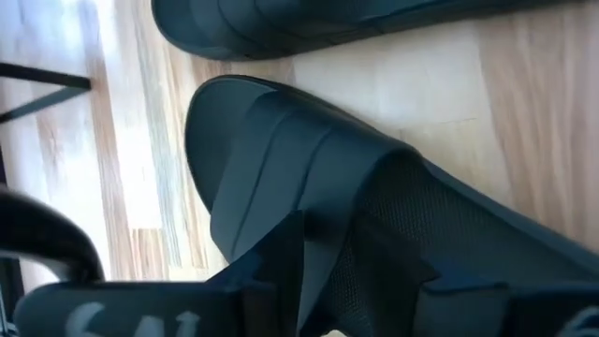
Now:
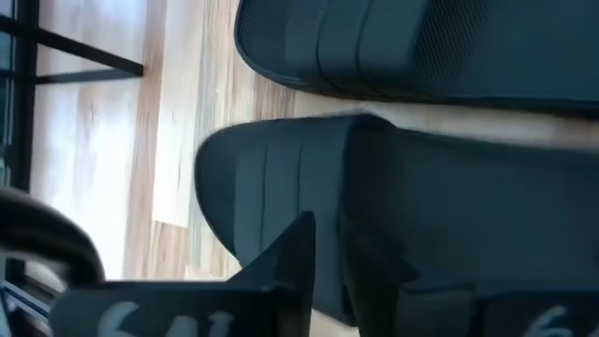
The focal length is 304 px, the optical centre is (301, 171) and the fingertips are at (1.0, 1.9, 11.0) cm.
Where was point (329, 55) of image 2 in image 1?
[230, 7]
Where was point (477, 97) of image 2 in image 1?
[390, 13]
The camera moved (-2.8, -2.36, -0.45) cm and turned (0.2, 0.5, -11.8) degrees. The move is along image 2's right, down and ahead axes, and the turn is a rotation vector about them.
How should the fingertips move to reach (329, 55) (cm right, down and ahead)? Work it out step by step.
Same point in image 1: (230, 7)
Lens distortion: small
Without the rotation = (230, 7) rotated by (-0.2, -0.5, 11.8) degrees = (262, -3)
Shift in x = 262 - 329 = -67 px
Pixels from centre = 262 - 301 = -39 px
Depth = (focal length * move right - pixels from centre * move ahead) / shift = (304 * (-2.8) - (-39) * (-0.45)) / (-67) = (-851.2 - 17.55) / (-67) = -868.75 / (-67) = 13.0 cm
Right of the camera = (x - centre x) * depth / focal length = (329 - 301) * 13.0 / 304 = 1.2 cm
Down from the camera = (y - centre y) * depth / focal length = (55 - 171) * 13.0 / 304 = -5.0 cm
Offset = (right, down, depth) - fingertips = (1.2, -5.0, 13.0) - (1.0, 1.9, 11.0) = (0.2, -6.9, 2.0) cm
Is that point where the fingertips would close? no
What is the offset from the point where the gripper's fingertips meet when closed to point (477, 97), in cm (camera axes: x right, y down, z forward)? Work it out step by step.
Same point in image 1: (390, 13)
Lens distortion: small
Without the rotation = (390, 13) rotated by (-0.2, -0.5, 11.8) degrees = (417, 36)
Shift in y = 36 - 97 = -61 px
Pixels from centre = 36 - 171 = -135 px
Depth = (focal length * move down - pixels from centre * move ahead) / shift = (304 * (-2.36) - (-135) * (-0.45)) / (-61) = (-717.44 - 60.75) / (-61) = -778.19 / (-61) = 12.8 cm
Right of the camera = (x - centre x) * depth / focal length = (477 - 301) * 12.8 / 304 = 7.4 cm
Down from the camera = (y - centre y) * depth / focal length = (97 - 171) * 12.8 / 304 = -3.1 cm
Offset = (right, down, depth) - fingertips = (7.4, -3.1, 12.8) - (1.0, 1.9, 11.0) = (6.4, -5.0, 1.8) cm
Is that point where the fingertips would close? no
